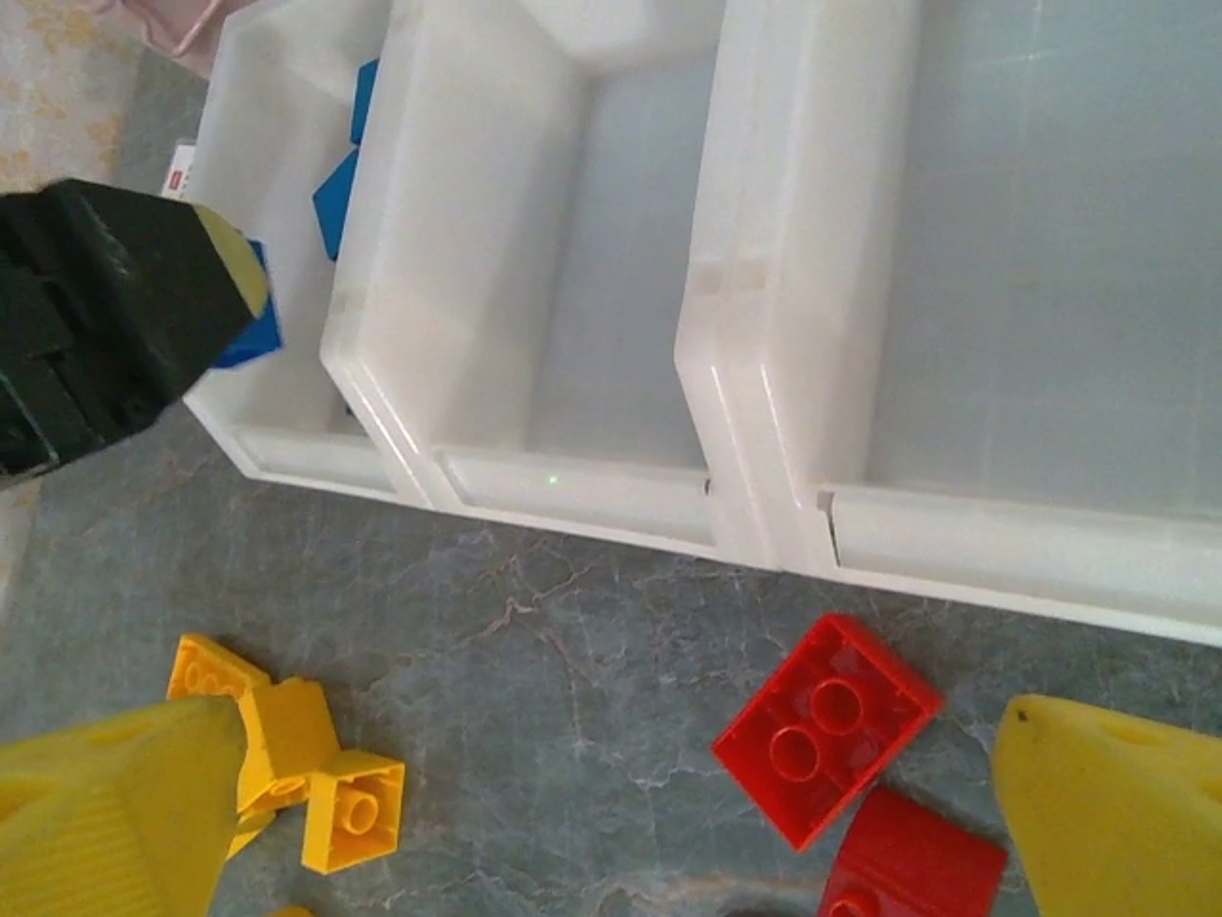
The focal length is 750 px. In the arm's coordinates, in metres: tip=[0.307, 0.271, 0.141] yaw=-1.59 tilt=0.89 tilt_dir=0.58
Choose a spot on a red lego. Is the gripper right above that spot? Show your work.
Red lego: at (837, 711)
Spot straight below the gripper: (870, 685)
Gap right in the image: about -0.009 m
Gap up in the image: about -0.006 m
Image right, in the arm's axes = (cos(yaw), sin(yaw)) = (cos(-1.59), sin(-1.59)) = (-0.019, -1.000)
Image up, in the arm's axes = (-sin(yaw), cos(yaw)) = (1.000, -0.019)
Move = gap right * image right + gap up * image up = -0.009 * (-0.019, -1.000) + (-0.006) * (1.000, -0.019) = (-0.006, 0.009) m
Goal = tip + move = (0.307, 0.271) + (-0.006, 0.009) = (0.301, 0.280) m
Distance to move = sqrt((-0.006)^2 + 0.009^2) = 0.011 m
Lined up (within 0.02 m)? 0.011 < 0.02, so yes
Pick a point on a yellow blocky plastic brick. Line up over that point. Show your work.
Yellow blocky plastic brick: at (354, 812)
Spot straight below the gripper: (870, 685)
Gap right in the image: about -0.189 m
Gap up in the image: about -0.052 m
Image right, in the arm's axes = (cos(yaw), sin(yaw)) = (cos(-1.59), sin(-1.59)) = (-0.019, -1.000)
Image up, in the arm's axes = (-sin(yaw), cos(yaw)) = (1.000, -0.019)
Move = gap right * image right + gap up * image up = -0.189 * (-0.019, -1.000) + (-0.052) * (1.000, -0.019) = (-0.048, 0.190) m
Goal = tip + move = (0.307, 0.271) + (-0.048, 0.190) = (0.259, 0.461) m
Distance to move = sqrt((-0.048)^2 + 0.190^2) = 0.196 m
Lined up already (within 0.02 m)? 0.196 >= 0.02, so no
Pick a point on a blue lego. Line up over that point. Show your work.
Blue lego: at (260, 339)
Spot straight below the gripper: (870, 685)
Gap right in the image: about -0.169 m
Gap up in the image: about 0.105 m
Image right, in the arm's axes = (cos(yaw), sin(yaw)) = (cos(-1.59), sin(-1.59)) = (-0.019, -1.000)
Image up, in the arm's axes = (-sin(yaw), cos(yaw)) = (1.000, -0.019)
Move = gap right * image right + gap up * image up = -0.169 * (-0.019, -1.000) + 0.105 * (1.000, -0.019) = (0.108, 0.167) m
Goal = tip + move = (0.307, 0.271) + (0.108, 0.167) = (0.415, 0.438) m
Distance to move = sqrt(0.108^2 + 0.167^2) = 0.199 m
Lined up already (within 0.02 m)? 0.199 >= 0.02, so no
